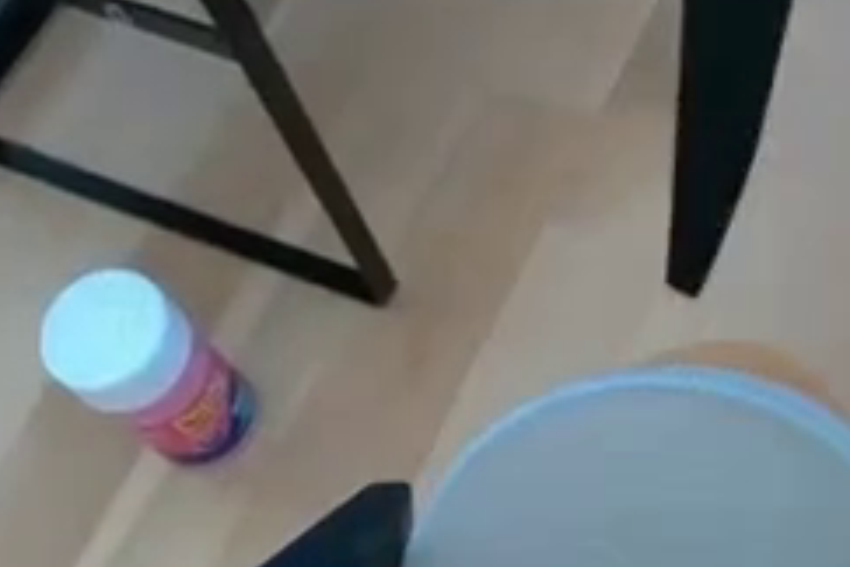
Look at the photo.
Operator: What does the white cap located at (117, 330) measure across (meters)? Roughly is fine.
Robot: That'd be about 0.04 meters.
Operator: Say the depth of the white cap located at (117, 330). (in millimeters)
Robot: Approximately 322 millimeters.
